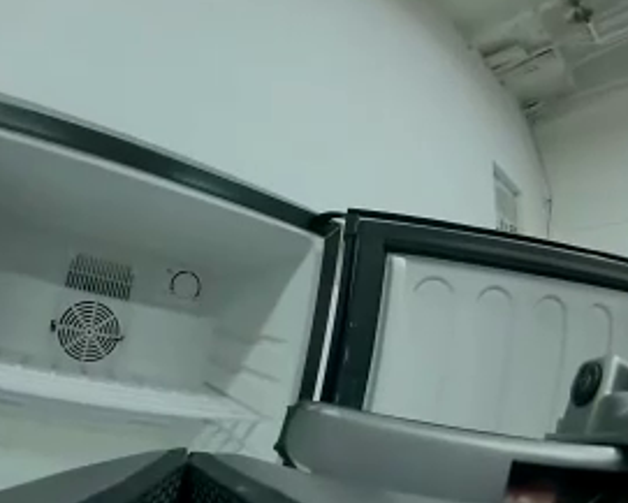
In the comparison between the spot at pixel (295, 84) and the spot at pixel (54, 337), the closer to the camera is the spot at pixel (54, 337).
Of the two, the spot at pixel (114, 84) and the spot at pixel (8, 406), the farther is the spot at pixel (114, 84).
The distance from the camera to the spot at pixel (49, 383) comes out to 9 in.
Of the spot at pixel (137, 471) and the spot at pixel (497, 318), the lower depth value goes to the spot at pixel (137, 471).
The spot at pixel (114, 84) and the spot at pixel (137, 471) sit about 32 in from each other.
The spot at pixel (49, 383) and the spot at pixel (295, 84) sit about 39 in from each other.
